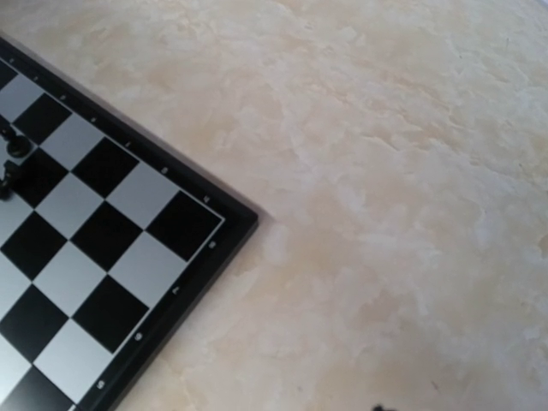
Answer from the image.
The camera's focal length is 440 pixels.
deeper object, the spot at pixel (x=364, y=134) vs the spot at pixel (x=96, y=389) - the spot at pixel (x=364, y=134)
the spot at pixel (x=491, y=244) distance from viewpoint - 267 millimeters
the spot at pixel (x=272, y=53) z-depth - 321 millimeters
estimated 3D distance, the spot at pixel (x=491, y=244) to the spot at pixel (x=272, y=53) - 208 millimeters
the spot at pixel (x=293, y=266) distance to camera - 255 millimeters
